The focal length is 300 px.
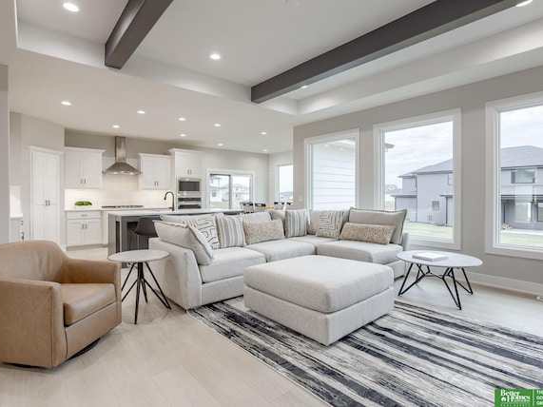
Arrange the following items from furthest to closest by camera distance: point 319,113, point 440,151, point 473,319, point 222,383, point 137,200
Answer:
point 137,200 → point 319,113 → point 440,151 → point 473,319 → point 222,383

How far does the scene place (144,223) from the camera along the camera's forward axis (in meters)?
4.73

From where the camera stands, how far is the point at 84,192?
7.17 metres

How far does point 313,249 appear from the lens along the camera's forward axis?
440 centimetres

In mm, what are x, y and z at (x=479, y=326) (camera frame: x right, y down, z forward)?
(1867, 1108, 2779)

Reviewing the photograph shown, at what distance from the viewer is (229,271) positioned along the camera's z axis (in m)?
3.37

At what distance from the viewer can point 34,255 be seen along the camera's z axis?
2384 mm

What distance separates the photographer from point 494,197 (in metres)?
4.07

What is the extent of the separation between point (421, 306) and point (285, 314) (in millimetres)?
1633

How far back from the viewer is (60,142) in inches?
248

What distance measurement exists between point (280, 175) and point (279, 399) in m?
9.23

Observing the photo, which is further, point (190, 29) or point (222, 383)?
point (190, 29)

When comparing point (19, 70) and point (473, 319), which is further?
point (19, 70)

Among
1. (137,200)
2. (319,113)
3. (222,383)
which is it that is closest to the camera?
(222,383)

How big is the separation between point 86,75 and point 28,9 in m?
0.90

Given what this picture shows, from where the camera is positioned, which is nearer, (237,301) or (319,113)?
(237,301)

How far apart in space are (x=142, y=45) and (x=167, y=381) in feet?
11.7

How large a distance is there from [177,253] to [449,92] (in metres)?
4.33

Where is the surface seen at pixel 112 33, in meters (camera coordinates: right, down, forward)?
(-1.75, -1.86, 3.21)

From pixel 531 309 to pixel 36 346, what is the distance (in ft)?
14.5

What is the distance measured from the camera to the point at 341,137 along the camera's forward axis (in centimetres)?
581

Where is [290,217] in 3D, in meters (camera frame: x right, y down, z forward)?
(0.31, 0.23, 5.05)

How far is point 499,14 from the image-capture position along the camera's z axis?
3114 mm
